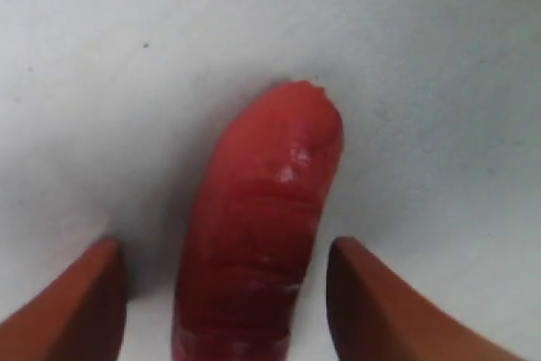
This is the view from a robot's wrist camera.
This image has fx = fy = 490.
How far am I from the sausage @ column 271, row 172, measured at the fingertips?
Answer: Looks like 3.8 cm.
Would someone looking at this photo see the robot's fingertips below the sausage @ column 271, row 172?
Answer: Yes.
